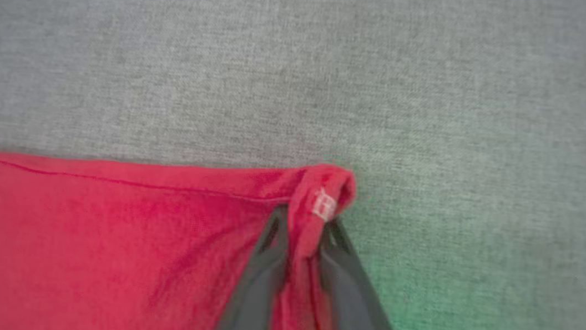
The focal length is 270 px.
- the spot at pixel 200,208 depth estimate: 10.2 cm
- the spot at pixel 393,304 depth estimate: 9.6 cm
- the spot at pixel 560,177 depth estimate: 10.1 cm
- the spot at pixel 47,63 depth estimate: 11.6 cm
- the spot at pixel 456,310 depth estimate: 9.5 cm
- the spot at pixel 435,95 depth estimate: 10.7 cm
